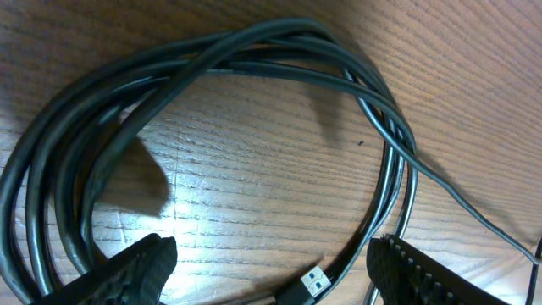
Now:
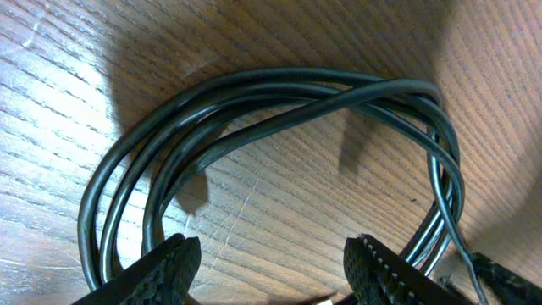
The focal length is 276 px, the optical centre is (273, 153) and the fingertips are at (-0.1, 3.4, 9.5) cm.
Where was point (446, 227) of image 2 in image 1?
[406, 160]
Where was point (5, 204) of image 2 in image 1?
out of view
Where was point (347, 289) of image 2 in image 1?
[333, 250]
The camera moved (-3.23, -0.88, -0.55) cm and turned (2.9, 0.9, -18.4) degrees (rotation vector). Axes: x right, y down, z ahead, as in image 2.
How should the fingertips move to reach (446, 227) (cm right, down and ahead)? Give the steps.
Same point in image 1: (406, 160)
Lens distortion: small
Corrected for the turn = (406, 160) rotated by (-2.9, -0.9, 18.4) degrees = (390, 215)
Shift in x = 390 - 446 = -56 px
Pixels from centre = 390 - 273 = 117 px
Depth = (focal length * move right - pixels from centre * move ahead) / shift = (276 * (-3.23) - 117 * (-0.55)) / (-56) = (-891.48 - (-64.35)) / (-56) = -827.13 / (-56) = 14.8 cm
Right of the camera = (x - centre x) * depth / focal length = (446 - 273) * 14.8 / 276 = 9.3 cm
Down from the camera = (y - centre y) * depth / focal length = (227 - 153) * 14.8 / 276 = 4.0 cm
Offset = (right, down, depth) - fingertips = (9.3, 4.0, 14.8) - (-0.1, 3.4, 9.5) = (9.4, 0.6, 5.3) cm
Is that point where the fingertips would close? no
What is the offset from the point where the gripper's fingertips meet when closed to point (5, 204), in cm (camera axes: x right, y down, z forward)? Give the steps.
Same point in image 1: out of view, so can't triangulate
Estimated depth ≈ 8.5 cm
Right of the camera = (x - centre x) * depth / focal length = (5 - 273) * 8.5 / 276 = -8.3 cm
Down from the camera = (y - centre y) * depth / focal length = (204 - 153) * 8.5 / 276 = 1.6 cm
Offset = (right, down, depth) - fingertips = (-8.3, 1.6, 8.5) - (-0.1, 3.4, 9.5) = (-8.2, -1.8, -1.0) cm
Is that point where the fingertips would close? no
